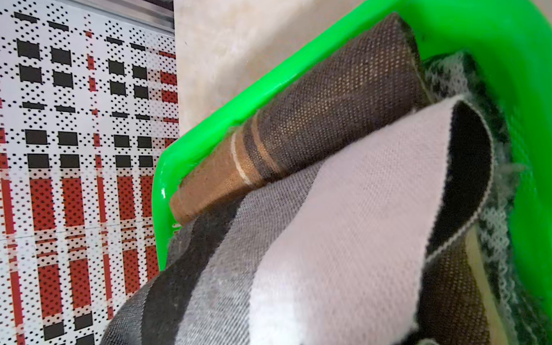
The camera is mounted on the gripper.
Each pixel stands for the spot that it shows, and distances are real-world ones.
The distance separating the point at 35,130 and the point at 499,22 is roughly 58 centimeters.
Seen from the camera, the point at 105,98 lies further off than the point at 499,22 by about 44 centimeters.
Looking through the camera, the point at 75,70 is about 54 centimeters away.
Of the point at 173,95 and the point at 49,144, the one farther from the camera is the point at 173,95.
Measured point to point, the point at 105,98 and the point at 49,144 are 11 centimeters apart.
